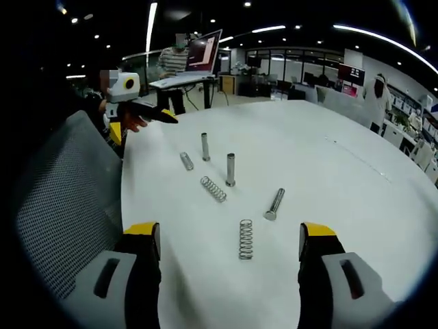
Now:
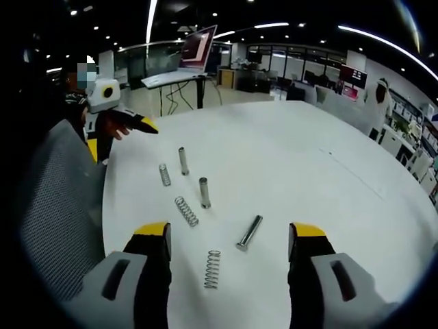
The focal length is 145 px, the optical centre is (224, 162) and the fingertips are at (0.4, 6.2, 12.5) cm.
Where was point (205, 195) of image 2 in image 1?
[231, 172]
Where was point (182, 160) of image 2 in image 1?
[204, 146]
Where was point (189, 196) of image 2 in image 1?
[213, 177]
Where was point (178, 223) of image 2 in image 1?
[205, 201]
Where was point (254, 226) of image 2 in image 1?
[278, 197]
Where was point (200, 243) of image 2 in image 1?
[230, 215]
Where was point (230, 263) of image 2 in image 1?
[261, 232]
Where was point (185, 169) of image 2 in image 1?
[206, 155]
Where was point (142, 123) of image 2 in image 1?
[162, 113]
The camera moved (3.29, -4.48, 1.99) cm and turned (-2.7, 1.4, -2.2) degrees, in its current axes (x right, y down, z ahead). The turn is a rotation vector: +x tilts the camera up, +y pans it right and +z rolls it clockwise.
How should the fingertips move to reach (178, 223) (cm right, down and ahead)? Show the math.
Same point in image 1: (205, 201)
Lens distortion: too large to triangulate
Depth by eye ≈ 19.6 cm
Right of the camera ≈ -6.8 cm
Down from the camera ≈ 9.2 cm
Offset = (right, down, depth) − fingertips = (-6.8, 9.2, 19.6) − (0.4, 6.2, 12.5) = (-7.2, 3.0, 7.1) cm
Is that point where the fingertips would close? no
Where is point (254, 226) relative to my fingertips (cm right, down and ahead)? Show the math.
Same point in image 1: (278, 197)
Lens distortion: too large to triangulate
Depth by eye ≈ 18.9 cm
Right of the camera ≈ 4.2 cm
Down from the camera ≈ 9.2 cm
Offset = (right, down, depth) − fingertips = (4.2, 9.2, 18.9) − (0.4, 6.2, 12.5) = (3.8, 3.0, 6.4) cm
Is that point where the fingertips would close? no
